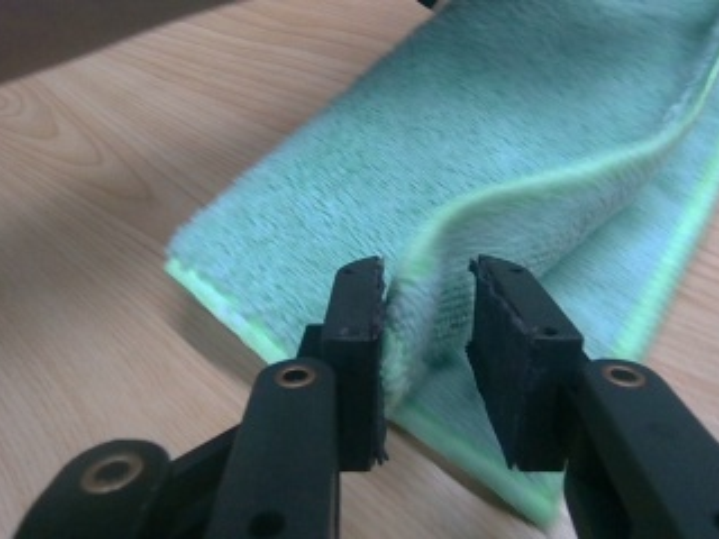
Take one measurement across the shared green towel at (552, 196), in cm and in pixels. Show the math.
Actual size ≈ 13.2 cm
Edges: (351, 89), (684, 267)
Size in the image = √((684 − 351)² + (267 − 89)²) = 378 px
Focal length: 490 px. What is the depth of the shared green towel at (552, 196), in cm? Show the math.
Depth = focal length × actual size ÷ size in the image = 490 × 13.2 ÷ 378 = 17.1 cm
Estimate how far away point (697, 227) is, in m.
0.144
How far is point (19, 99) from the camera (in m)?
0.248
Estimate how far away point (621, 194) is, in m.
0.138
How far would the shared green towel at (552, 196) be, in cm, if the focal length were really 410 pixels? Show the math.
Depth = focal length × actual size ÷ size in the image = 410 × 13.2 ÷ 378 = 14.3 cm
